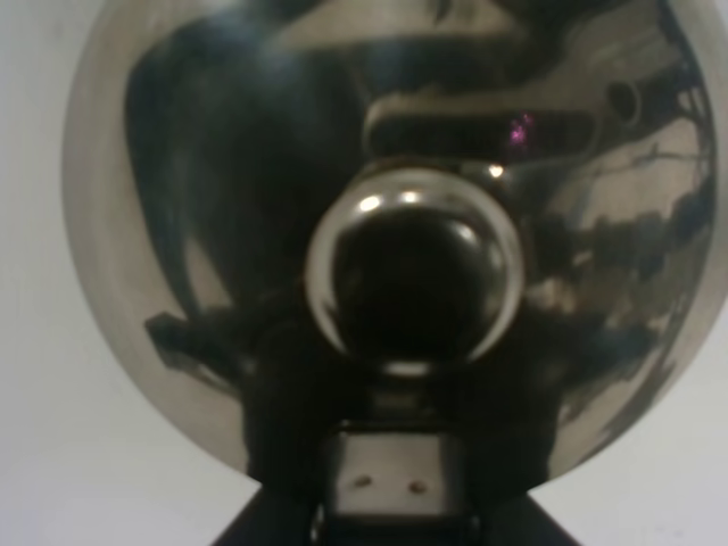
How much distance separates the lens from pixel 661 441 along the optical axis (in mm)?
252

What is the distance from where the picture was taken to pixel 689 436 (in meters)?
0.242

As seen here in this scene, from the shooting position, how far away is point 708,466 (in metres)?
0.246

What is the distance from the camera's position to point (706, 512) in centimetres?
25.9

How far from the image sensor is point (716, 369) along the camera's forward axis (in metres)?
0.219

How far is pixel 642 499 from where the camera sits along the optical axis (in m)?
0.278

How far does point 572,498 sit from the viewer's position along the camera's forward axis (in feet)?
0.992
